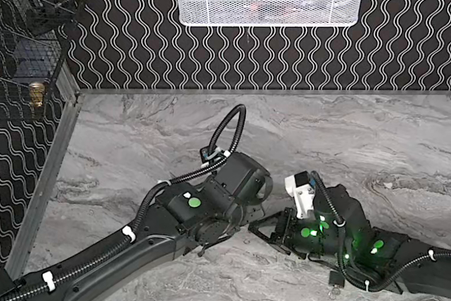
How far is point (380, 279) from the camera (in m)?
0.617
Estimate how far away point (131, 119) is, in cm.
116.4
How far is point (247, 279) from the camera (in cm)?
89.0
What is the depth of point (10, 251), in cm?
97.5
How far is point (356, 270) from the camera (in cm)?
63.4
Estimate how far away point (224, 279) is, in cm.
89.4
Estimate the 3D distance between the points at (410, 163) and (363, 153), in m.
0.117
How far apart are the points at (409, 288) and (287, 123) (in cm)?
63.3
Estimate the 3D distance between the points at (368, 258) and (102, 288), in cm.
36.6
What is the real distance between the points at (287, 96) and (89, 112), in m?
0.552
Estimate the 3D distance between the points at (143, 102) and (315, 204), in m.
0.717
